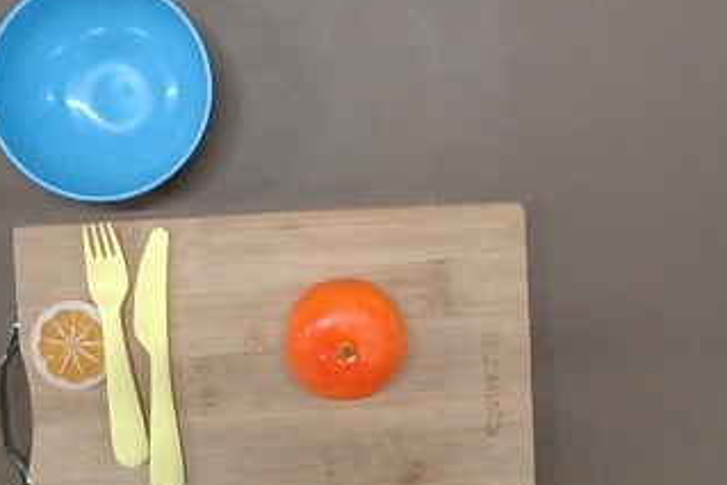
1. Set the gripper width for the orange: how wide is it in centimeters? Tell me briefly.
7.1 cm wide.
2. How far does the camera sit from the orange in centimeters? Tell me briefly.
52.3 cm, roughly.
